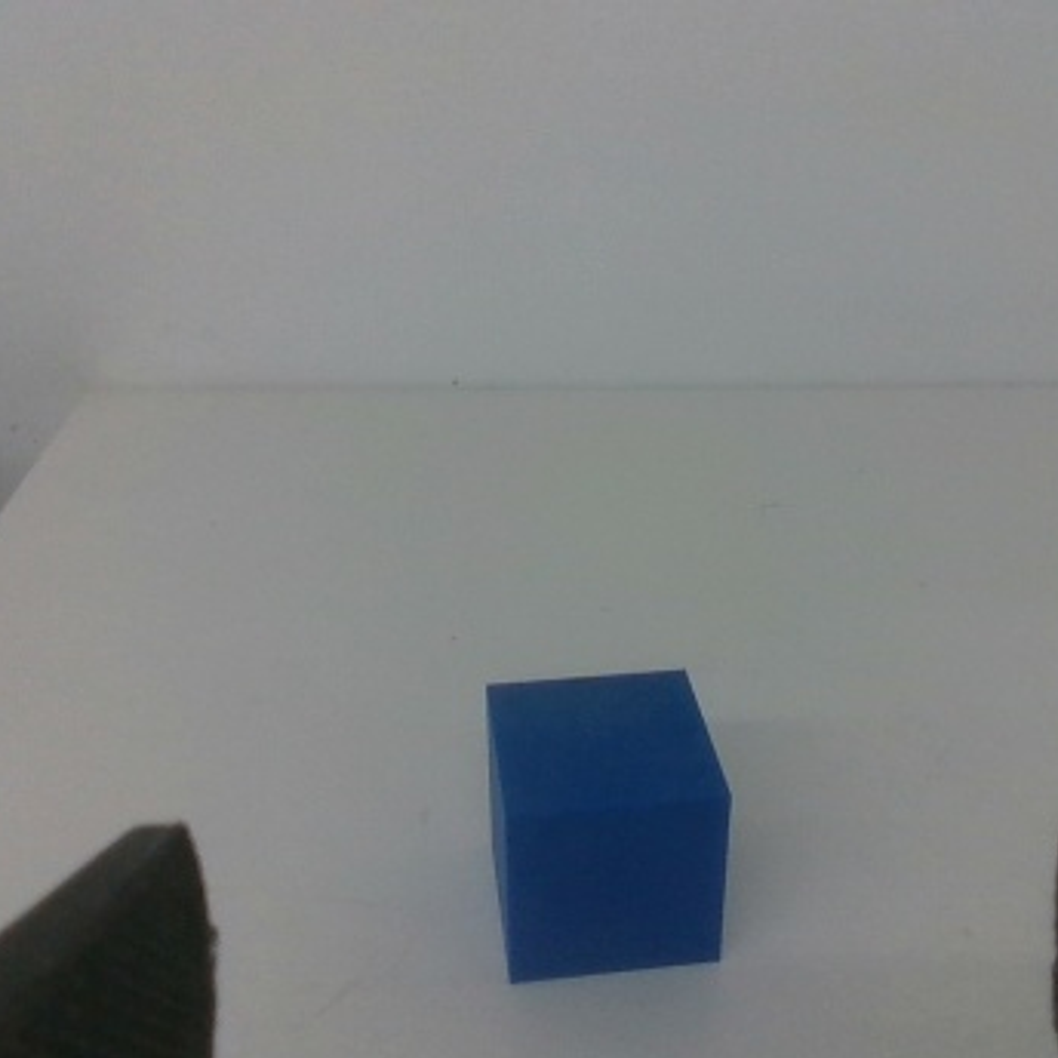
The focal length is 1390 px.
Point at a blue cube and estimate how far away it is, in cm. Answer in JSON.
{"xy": [601, 822], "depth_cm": 30.6}
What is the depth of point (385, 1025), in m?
0.32
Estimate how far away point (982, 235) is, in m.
0.61
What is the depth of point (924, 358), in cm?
63.9
